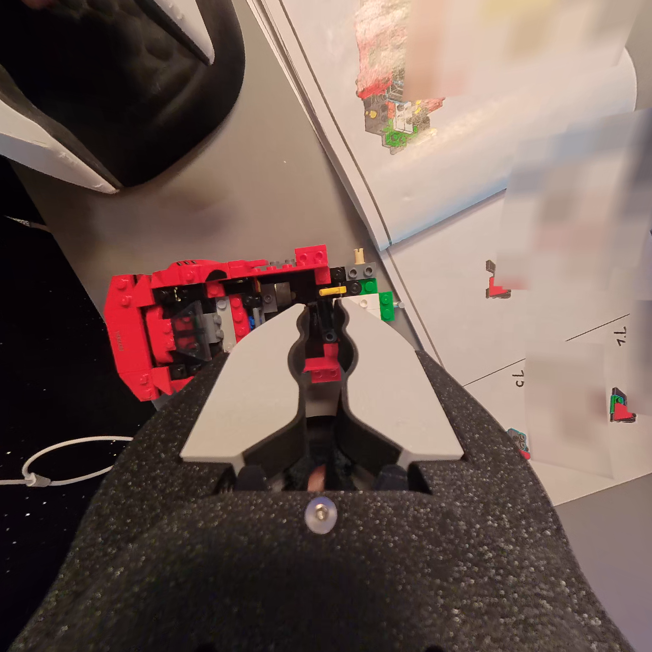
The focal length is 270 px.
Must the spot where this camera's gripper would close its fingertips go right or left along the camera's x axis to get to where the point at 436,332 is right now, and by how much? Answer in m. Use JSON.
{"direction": "right", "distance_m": 0.064}

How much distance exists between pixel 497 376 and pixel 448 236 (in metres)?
0.084

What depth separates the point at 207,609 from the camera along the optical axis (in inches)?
1.56

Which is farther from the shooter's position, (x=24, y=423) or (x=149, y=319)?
(x=24, y=423)

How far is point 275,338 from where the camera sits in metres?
0.100

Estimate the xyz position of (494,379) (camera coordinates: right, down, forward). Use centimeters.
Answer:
(9.7, 3.1, 15.7)

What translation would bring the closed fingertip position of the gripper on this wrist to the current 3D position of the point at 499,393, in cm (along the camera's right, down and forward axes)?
(10.1, 4.9, 1.4)

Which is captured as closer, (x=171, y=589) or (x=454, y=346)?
(x=171, y=589)

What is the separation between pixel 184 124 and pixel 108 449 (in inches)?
7.96

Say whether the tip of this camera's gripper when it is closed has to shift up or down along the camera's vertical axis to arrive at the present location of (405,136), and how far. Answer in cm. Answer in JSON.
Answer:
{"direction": "up", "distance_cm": 8.3}

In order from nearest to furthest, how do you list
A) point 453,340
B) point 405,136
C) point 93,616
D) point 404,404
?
point 93,616, point 404,404, point 405,136, point 453,340

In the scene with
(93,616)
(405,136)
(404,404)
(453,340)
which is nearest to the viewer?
(93,616)

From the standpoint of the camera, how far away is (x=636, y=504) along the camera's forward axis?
162 mm

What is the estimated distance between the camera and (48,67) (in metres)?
0.133

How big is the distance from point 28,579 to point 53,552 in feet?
0.041

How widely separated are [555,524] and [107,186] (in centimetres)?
16.4

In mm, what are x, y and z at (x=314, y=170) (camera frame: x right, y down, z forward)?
(-6, -85, 149)

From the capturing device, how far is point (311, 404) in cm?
17.0

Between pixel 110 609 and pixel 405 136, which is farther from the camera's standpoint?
pixel 405 136

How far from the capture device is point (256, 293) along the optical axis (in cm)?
14.6

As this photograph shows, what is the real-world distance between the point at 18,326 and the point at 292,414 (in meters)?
0.203

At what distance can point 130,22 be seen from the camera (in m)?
0.127

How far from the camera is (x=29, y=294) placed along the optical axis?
169 mm

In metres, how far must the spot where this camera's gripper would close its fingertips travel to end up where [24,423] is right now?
0.189

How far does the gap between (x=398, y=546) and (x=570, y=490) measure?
0.189 meters

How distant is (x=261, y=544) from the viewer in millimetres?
46

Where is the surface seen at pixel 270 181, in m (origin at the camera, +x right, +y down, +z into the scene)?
(-0.031, -0.080, 0.152)
